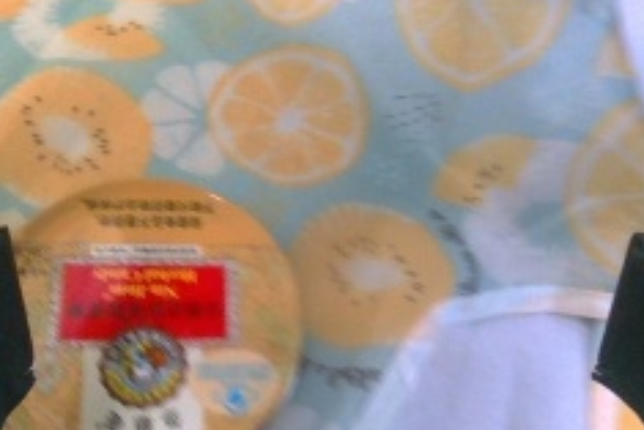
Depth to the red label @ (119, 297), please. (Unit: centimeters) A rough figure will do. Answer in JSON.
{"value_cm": 13}
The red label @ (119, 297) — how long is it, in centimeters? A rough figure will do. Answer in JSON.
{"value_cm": 4}
